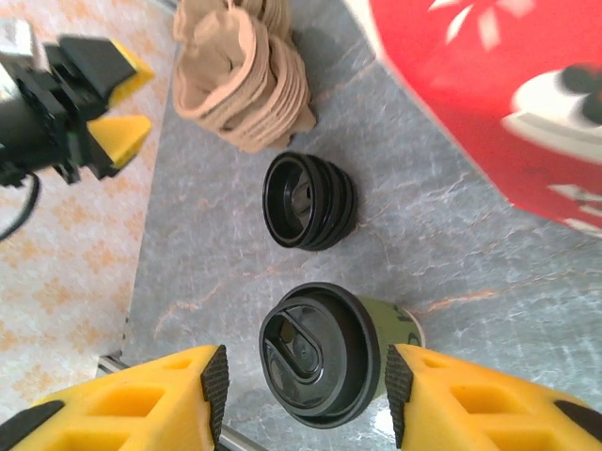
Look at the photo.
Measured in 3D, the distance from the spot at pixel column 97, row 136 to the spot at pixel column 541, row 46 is 36.8 cm.
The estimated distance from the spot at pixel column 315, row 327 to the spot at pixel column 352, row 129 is 23.1 cm.
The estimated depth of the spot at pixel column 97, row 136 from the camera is 34.7 cm.
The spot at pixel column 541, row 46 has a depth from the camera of 8.0 cm.
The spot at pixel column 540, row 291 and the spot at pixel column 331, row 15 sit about 37.1 cm from each other.
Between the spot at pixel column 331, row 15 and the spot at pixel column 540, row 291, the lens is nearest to the spot at pixel column 540, row 291.
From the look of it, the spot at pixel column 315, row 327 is 22.7 cm from the camera.
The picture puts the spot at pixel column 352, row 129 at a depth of 38.6 cm.
